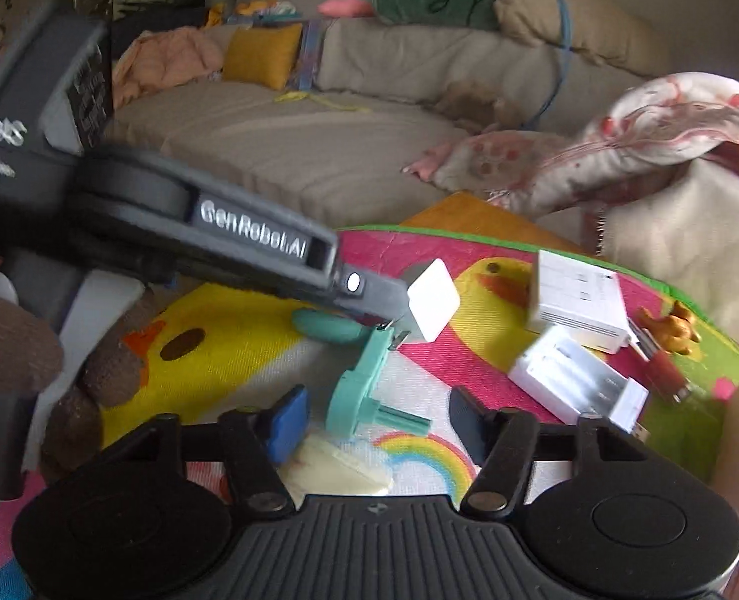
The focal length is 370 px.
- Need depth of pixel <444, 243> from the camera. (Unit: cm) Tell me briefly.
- Pixel <444, 243> lies at roughly 29.5cm from the camera.
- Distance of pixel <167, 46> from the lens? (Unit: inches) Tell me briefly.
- Measured from the camera, pixel <167, 46> is 52.6in away.
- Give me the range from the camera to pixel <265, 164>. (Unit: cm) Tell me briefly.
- The camera sees pixel <265, 164> at a depth of 64.2cm.
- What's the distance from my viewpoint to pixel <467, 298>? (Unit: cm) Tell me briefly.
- Looking through the camera, pixel <467, 298> is about 24.3cm away.
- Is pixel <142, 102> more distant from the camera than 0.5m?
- yes
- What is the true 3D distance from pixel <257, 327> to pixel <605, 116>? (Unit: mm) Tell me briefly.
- A straight line from pixel <257, 327> to pixel <605, 116> would be 404mm long.
